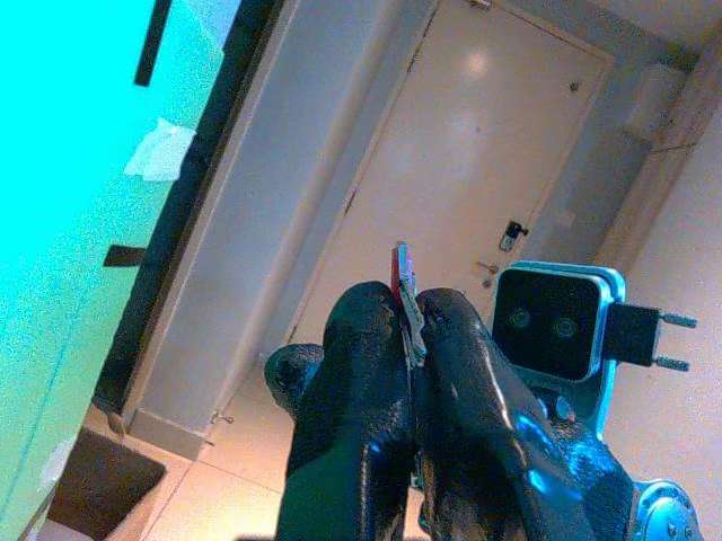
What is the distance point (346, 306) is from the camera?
0.265 ft

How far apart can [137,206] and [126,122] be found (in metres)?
0.082

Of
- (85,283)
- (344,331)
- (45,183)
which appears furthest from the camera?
(85,283)

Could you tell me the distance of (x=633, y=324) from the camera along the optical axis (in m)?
0.162

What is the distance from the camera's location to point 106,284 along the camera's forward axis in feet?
1.171

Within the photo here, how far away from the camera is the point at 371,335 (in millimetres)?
73

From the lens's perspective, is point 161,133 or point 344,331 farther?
point 161,133

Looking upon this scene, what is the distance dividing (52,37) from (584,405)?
0.886ft

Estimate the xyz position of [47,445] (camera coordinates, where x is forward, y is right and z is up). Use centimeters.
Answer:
(37.0, -25.6, -14.3)

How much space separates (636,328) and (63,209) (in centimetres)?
29.3

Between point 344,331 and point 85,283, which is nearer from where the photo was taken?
point 344,331

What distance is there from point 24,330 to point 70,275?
0.044 meters

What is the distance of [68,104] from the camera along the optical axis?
227mm

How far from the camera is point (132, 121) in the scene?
0.297 meters

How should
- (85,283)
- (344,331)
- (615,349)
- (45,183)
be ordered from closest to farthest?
(344,331)
(615,349)
(45,183)
(85,283)

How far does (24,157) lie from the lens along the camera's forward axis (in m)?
0.212

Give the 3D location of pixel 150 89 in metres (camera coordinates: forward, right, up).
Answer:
(0.302, -0.141, 0.120)

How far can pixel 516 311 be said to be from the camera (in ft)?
0.596

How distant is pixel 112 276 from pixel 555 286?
1.091ft

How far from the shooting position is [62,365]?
1.103 feet

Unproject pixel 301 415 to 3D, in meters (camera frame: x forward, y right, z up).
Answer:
(0.066, -0.009, -0.021)

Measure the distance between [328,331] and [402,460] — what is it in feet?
0.083
